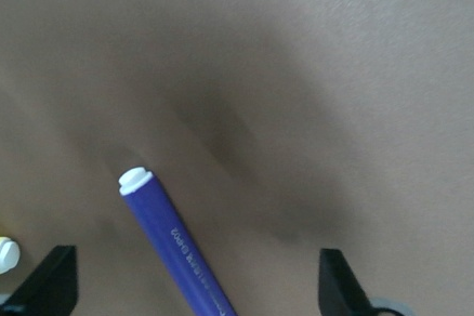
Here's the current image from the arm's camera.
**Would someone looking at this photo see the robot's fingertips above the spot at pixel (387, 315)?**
yes

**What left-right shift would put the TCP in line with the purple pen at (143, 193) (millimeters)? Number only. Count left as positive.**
23

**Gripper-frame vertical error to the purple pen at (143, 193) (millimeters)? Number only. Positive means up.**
24

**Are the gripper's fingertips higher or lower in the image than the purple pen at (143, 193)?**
lower

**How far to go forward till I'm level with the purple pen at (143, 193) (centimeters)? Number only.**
0.8

